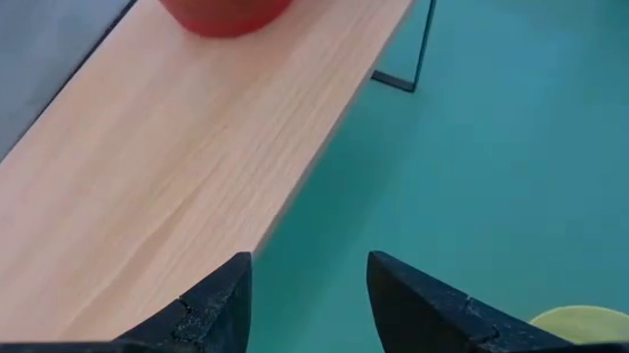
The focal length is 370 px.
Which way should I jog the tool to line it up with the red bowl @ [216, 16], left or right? Horizontally, the red bowl @ [216, 16] is offset from the gripper to the left.
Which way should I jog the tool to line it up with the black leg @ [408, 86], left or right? Horizontally, the black leg @ [408, 86] is offset from the gripper to the right.
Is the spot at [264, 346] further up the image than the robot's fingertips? No.
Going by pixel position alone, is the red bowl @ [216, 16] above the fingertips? Yes.
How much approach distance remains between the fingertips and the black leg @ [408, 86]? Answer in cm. The gripper's remaining advance to be level with the black leg @ [408, 86] is 30.9 cm.
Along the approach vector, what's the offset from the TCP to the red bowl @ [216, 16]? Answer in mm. In the pointing direction, the distance still to close between the jaws and the red bowl @ [216, 16] is 166 mm.
